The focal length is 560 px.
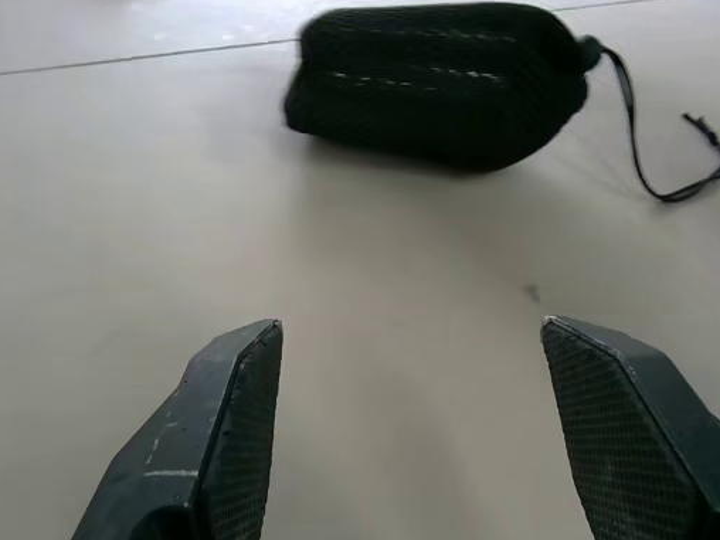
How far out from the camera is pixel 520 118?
0.777ft

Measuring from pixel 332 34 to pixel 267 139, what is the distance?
0.167 ft

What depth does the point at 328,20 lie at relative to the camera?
0.773 ft

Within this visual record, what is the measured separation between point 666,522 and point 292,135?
0.218 metres

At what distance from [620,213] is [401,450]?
0.171 metres

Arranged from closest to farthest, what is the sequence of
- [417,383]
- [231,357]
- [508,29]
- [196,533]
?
[196,533] → [231,357] → [417,383] → [508,29]

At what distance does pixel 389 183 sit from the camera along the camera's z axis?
23.6 centimetres

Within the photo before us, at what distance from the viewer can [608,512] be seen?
0.244ft

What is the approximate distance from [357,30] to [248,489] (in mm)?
206

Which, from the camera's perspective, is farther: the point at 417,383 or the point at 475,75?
the point at 475,75

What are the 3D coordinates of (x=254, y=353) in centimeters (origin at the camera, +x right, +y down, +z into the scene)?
(-1.5, 1.2, 8.1)

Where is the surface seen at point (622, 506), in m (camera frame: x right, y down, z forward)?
(0.034, 0.031, 0.070)

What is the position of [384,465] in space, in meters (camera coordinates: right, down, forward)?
(0.006, 0.047, 0.132)

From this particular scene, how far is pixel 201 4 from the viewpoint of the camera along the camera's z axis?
33.4cm

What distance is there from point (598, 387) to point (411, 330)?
0.325 ft

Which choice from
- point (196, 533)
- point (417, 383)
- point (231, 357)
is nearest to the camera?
point (196, 533)

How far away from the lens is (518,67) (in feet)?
0.745

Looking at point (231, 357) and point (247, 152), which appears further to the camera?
point (247, 152)

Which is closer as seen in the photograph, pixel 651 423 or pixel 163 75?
pixel 651 423

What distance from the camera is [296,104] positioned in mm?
245

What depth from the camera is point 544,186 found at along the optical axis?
255mm

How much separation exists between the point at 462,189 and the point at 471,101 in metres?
0.036

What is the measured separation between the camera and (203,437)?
0.063 meters
